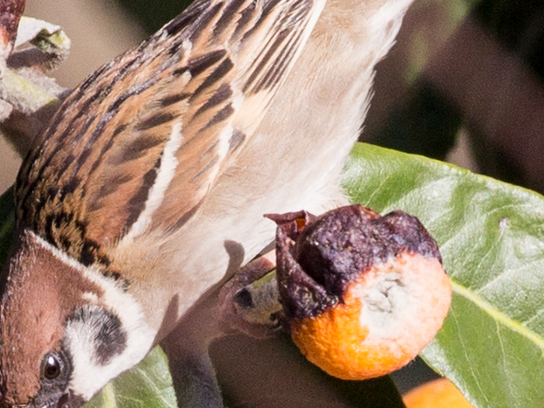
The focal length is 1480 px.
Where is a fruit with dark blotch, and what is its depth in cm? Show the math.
Pixel: (361, 289)
Edge pixels: (275, 217), (426, 344)
Apparent size = √((426 - 275)² + (344 - 217)²) = 197 px
True size ≈ 3.5 cm
Distance = focal length · true size / apparent size = 1480 · 3.5 / 197 = 26.3 cm
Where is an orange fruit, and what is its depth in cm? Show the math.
Pixel: (378, 318)
Edge pixels: (311, 362), (447, 276)
Apparent size = √((447 - 311)² + (362 - 276)²) = 161 px
True size ≈ 2.9 cm
Distance = focal length · true size / apparent size = 1480 · 2.9 / 161 = 26.7 cm
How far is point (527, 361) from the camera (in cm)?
33.4
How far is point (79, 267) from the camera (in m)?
0.394
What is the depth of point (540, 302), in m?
0.339
